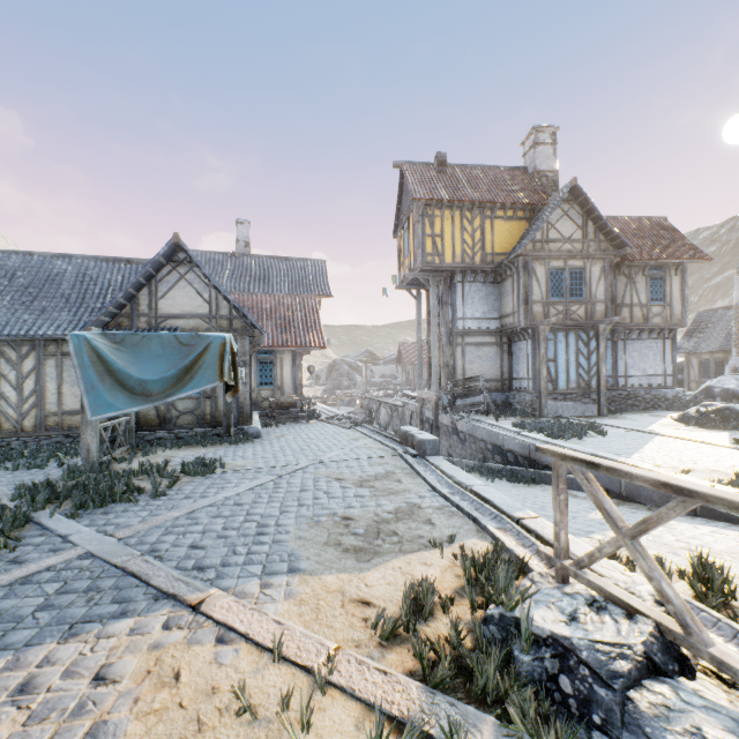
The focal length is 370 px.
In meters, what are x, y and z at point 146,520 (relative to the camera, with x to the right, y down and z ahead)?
(-3.31, 2.23, 5.48)

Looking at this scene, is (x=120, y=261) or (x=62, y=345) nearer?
(x=62, y=345)

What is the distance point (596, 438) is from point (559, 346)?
624 centimetres

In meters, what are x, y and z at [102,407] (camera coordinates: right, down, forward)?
(-5.76, 0.81, 7.97)

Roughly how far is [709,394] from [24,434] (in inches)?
1158

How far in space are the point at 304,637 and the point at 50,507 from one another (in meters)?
5.73

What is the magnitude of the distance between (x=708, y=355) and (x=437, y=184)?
71.6ft

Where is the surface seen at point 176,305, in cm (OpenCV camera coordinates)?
(-627, -208, 1198)

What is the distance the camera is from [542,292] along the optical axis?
16000mm

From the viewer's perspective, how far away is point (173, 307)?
12.0 meters

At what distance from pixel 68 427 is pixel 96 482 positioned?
621cm

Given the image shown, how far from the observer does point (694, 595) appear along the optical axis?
324 cm

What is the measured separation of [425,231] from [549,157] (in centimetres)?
855

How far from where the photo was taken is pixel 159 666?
8.88 ft

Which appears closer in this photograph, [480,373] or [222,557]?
[222,557]

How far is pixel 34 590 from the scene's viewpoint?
371 cm

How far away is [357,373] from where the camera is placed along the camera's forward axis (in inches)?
2450

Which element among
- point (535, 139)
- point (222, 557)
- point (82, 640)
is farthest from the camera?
point (535, 139)

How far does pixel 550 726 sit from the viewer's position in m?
2.12

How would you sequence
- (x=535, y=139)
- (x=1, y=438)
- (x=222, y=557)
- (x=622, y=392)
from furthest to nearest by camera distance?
(x=535, y=139), (x=622, y=392), (x=1, y=438), (x=222, y=557)

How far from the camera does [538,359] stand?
15781mm

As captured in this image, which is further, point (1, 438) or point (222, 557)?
point (1, 438)

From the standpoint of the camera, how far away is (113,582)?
383 cm
